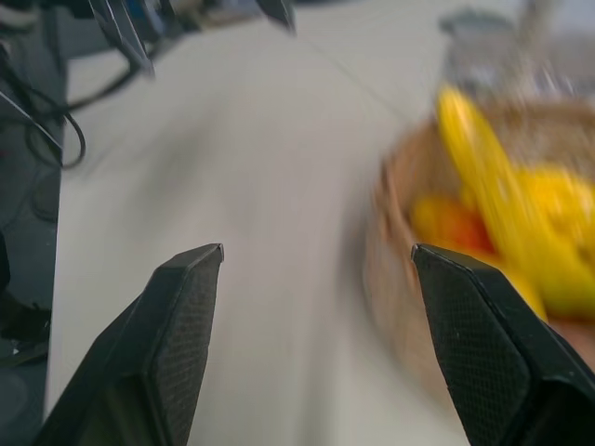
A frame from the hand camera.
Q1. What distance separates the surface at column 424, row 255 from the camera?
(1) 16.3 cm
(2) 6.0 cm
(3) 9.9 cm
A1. 3

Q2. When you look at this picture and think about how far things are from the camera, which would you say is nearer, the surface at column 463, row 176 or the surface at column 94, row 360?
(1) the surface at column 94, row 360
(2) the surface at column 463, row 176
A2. 1

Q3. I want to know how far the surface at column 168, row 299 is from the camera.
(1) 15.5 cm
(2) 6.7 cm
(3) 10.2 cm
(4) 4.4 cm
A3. 2

